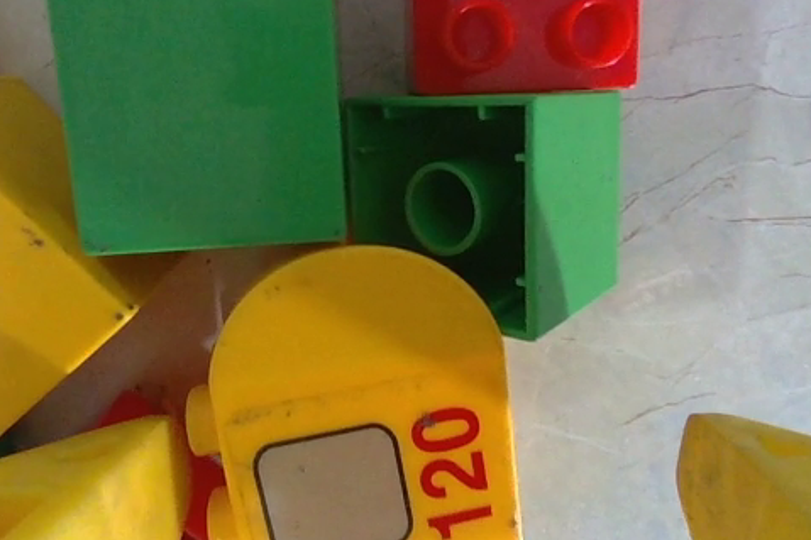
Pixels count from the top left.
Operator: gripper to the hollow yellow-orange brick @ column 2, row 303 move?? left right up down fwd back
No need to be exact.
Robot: 51 mm left, then 27 mm up, then 3 mm back.
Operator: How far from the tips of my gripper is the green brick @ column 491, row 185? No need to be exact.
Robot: 38 mm.
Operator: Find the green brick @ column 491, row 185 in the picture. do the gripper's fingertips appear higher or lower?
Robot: Lower.
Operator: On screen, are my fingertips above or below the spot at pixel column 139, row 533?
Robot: Above.
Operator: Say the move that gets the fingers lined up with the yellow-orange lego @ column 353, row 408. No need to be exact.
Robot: 10 mm left, then 11 mm up.
